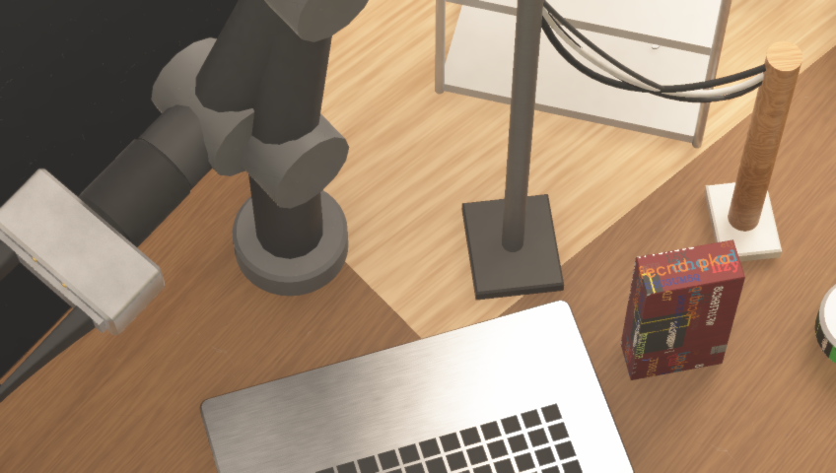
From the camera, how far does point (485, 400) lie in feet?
6.620

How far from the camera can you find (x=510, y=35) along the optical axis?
2208mm

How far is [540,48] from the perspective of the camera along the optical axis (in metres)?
2.200

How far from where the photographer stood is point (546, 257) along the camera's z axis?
2085mm

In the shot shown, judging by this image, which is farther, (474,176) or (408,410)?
(474,176)

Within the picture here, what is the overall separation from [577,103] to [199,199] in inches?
14.72

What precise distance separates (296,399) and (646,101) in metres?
0.456

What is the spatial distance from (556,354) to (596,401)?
0.059 m

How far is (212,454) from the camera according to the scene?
2005mm

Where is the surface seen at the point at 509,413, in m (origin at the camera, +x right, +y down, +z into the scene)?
(0.082, 0.158, 2.012)

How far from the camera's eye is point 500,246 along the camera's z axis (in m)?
2.090

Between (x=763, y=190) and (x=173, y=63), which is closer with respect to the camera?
(x=173, y=63)

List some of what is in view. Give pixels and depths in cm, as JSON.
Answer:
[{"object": "box", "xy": [681, 308], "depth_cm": 193.0}]

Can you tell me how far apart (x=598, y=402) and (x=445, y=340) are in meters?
0.151

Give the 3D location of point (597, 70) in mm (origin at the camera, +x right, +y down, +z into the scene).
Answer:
(175, -161, 2188)

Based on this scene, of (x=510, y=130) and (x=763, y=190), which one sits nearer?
(x=510, y=130)

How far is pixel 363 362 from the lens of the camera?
203.7 centimetres

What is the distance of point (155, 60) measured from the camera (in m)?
2.611
